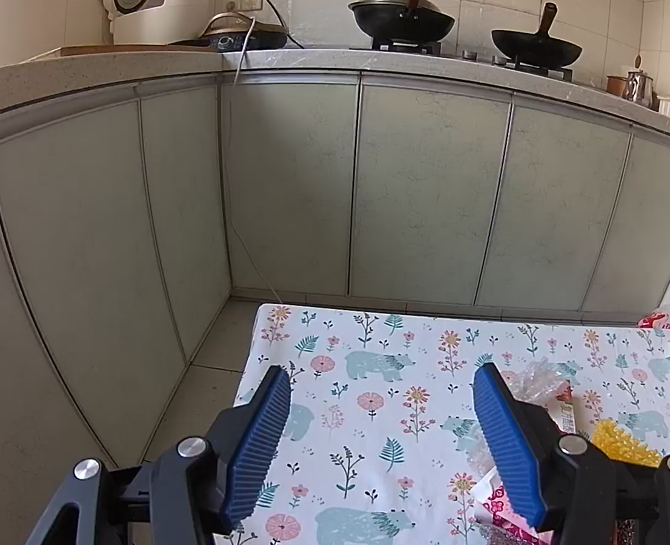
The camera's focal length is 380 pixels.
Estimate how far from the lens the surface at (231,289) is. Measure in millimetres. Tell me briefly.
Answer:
Looks like 1232 millimeters.
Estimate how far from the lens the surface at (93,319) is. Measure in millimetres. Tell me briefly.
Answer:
Looks like 539 millimeters.
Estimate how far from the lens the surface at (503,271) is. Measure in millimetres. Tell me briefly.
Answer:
Looks like 1089 millimeters.
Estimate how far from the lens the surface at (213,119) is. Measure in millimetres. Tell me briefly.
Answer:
Looks like 929 millimeters.
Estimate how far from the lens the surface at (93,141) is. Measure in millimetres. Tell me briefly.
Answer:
Looks like 490 millimeters.
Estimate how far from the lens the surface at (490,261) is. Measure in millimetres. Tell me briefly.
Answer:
Looks like 1076 millimeters.
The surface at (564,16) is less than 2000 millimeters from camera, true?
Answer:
Yes.
